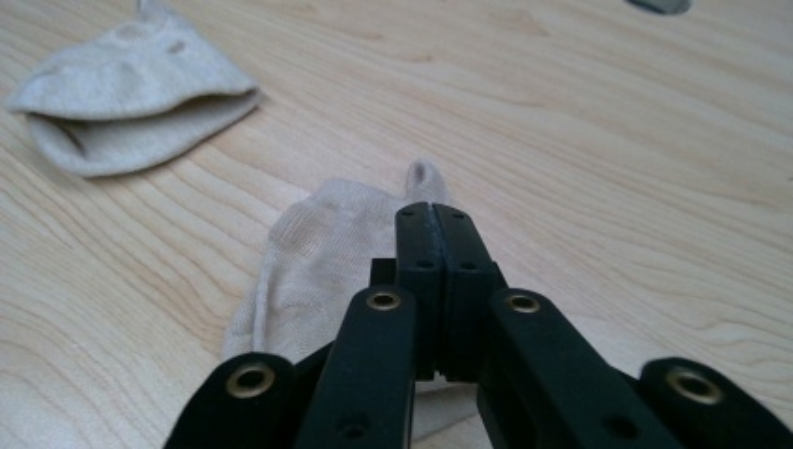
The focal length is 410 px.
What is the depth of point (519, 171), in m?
0.185
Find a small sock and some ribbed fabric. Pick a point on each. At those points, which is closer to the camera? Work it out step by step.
Small sock: at (133, 94), depth ≈ 16.9 cm
Ribbed fabric: at (331, 232), depth ≈ 13.0 cm
Compare the depths: 13.0 < 16.9
Closer to the camera: ribbed fabric
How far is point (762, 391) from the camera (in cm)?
13.8
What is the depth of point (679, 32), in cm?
25.3
